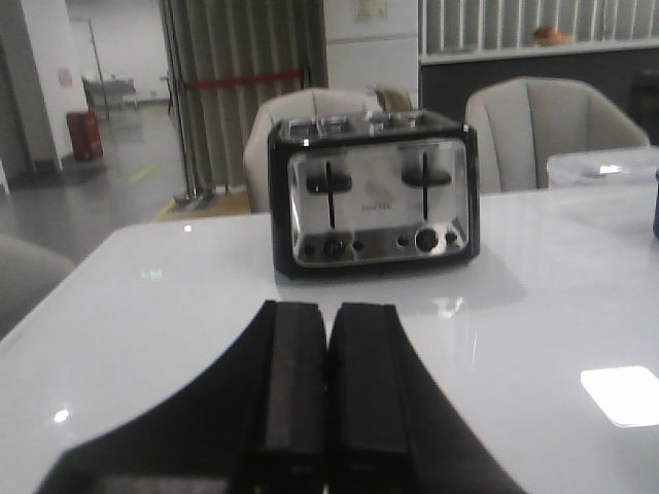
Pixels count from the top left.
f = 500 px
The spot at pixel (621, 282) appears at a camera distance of 57 cm.
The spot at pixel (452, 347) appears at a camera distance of 46 cm.
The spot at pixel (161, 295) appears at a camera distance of 62 cm.
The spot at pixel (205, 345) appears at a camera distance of 50 cm.
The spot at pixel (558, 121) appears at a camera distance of 136 cm.
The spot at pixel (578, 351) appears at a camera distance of 45 cm.
